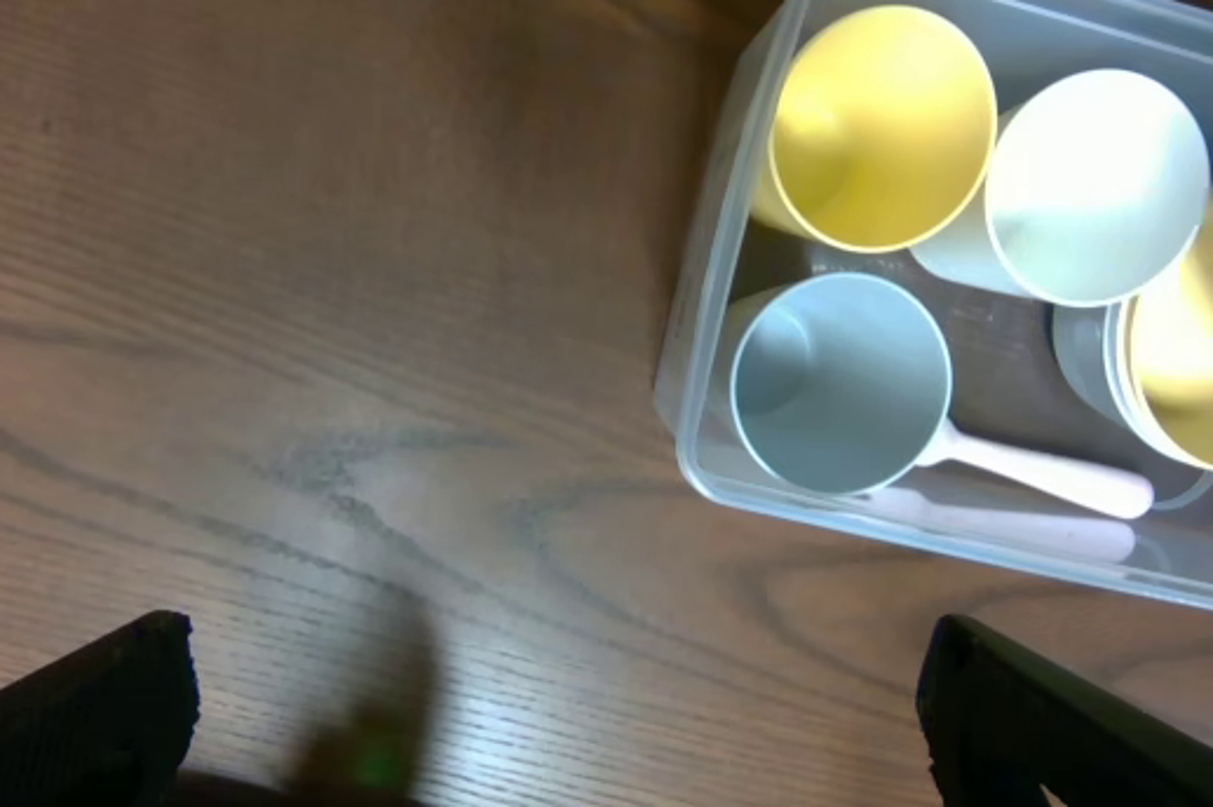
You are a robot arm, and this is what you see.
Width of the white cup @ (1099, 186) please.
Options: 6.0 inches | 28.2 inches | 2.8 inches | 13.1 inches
2.8 inches
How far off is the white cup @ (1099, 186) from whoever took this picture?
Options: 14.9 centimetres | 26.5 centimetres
26.5 centimetres
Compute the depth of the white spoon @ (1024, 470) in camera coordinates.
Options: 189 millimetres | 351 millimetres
351 millimetres
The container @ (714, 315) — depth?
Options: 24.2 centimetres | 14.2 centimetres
24.2 centimetres
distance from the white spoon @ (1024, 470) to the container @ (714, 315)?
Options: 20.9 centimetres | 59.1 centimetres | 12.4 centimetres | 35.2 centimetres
20.9 centimetres
